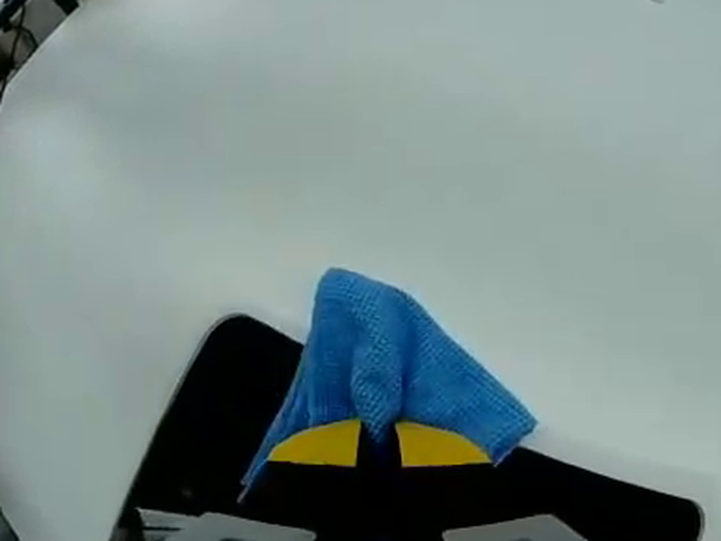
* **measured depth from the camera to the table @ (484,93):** 0.187 m
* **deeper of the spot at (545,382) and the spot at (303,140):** The spot at (303,140)
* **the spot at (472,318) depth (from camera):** 0.149 m
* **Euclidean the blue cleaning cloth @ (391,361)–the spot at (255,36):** 0.244 m
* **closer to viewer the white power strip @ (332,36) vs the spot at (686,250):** Not in this picture
